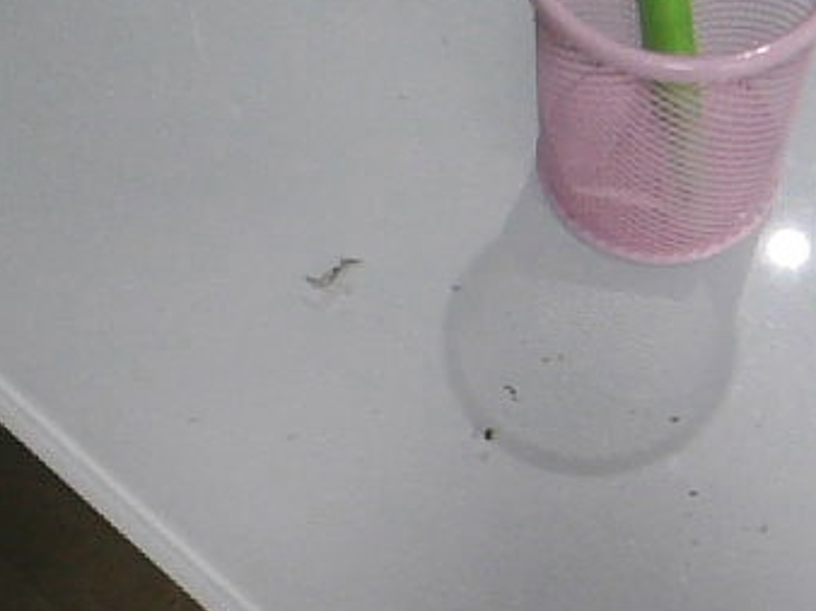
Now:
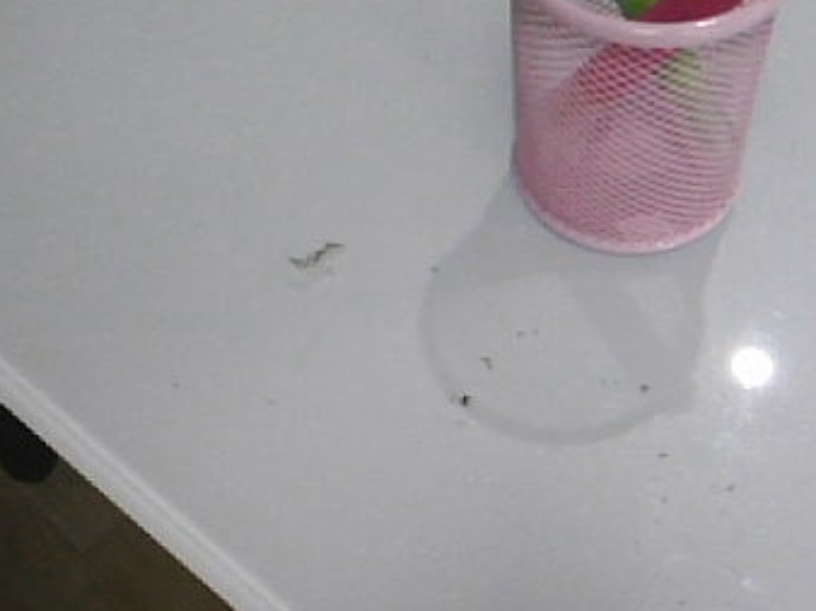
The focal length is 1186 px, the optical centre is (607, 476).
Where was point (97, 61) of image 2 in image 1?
[97, 52]
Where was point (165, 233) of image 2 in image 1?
[174, 248]
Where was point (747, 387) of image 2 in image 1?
[782, 418]
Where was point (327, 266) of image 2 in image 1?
[344, 285]
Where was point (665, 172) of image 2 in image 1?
[698, 192]
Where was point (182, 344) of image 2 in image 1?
[196, 373]
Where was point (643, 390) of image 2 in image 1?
[674, 420]
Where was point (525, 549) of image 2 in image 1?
[551, 596]
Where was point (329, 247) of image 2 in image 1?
[346, 264]
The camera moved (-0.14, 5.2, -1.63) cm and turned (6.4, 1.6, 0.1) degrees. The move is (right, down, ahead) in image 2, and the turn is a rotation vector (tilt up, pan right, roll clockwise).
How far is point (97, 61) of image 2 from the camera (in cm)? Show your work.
Match in image 1: (97, 52)
Lens distortion: small
Without the rotation = (97, 52) rotated by (-6.4, -1.6, -0.1) degrees = (74, 193)
Disparity in y = 193 − 61 = 132 px
Pixels from centre = 193 − 476 = -283 px
Depth = (focal length × move down − pixels from centre × move ahead) / disparity = (1186 × 5.2 − (-283) × (-1.63)) / 132 = (6167.2 − 461.29) / 132 = 5705.91 / 132 = 43.2 cm
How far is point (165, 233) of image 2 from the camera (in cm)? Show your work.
Match in image 1: (174, 248)
Lens distortion: small
Without the rotation = (174, 248) rotated by (-6.4, -1.6, -0.1) degrees = (143, 382)
Disparity in y = 382 − 233 = 149 px
Pixels from centre = 382 − 476 = -94 px
Depth = (focal length × move down − pixels from centre × move ahead) / disparity = (1186 × 5.2 − (-94) × (-1.63)) / 149 = (6167.2 − 153.22) / 149 = 6013.98 / 149 = 40.4 cm
